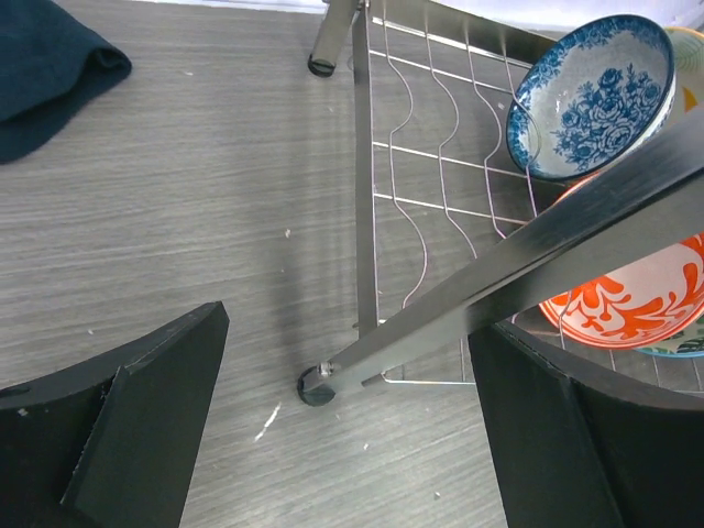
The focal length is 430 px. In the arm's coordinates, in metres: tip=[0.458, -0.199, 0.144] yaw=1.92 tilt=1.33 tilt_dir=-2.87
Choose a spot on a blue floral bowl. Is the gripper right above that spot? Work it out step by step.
Blue floral bowl: pixel (597, 94)
Where the gripper would land: (282, 379)
Error right in the image ≈ 0.208 m
Error up in the image ≈ 0.209 m
Image right, in the arm's axes = (cos(yaw), sin(yaw)) = (cos(1.92), sin(1.92)) = (-0.342, 0.940)
Image up, in the arm's axes = (-sin(yaw), cos(yaw)) = (-0.940, -0.342)
Move = error right * image right + error up * image up = 0.208 * (-0.342, 0.940) + 0.209 * (-0.940, -0.342) = (-0.268, 0.124) m
Goal = tip + move = (0.458, -0.199) + (-0.268, 0.124) = (0.190, -0.075) m
Distance to move = sqrt((-0.268)^2 + 0.124^2) = 0.295 m
Lined up (within 0.02 m)? 0.295 >= 0.02, so no
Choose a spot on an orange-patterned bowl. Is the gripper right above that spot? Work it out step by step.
Orange-patterned bowl: pixel (641, 303)
Where the gripper would land: (282, 379)
Error right in the image ≈ 0.207 m
Error up in the image ≈ 0.045 m
Image right, in the arm's axes = (cos(yaw), sin(yaw)) = (cos(1.92), sin(1.92)) = (-0.342, 0.940)
Image up, in the arm's axes = (-sin(yaw), cos(yaw)) = (-0.940, -0.342)
Move = error right * image right + error up * image up = 0.207 * (-0.342, 0.940) + 0.045 * (-0.940, -0.342) = (-0.113, 0.179) m
Goal = tip + move = (0.458, -0.199) + (-0.113, 0.179) = (0.345, -0.020) m
Distance to move = sqrt((-0.113)^2 + 0.179^2) = 0.212 m
Lined up (within 0.02 m)? 0.212 >= 0.02, so no
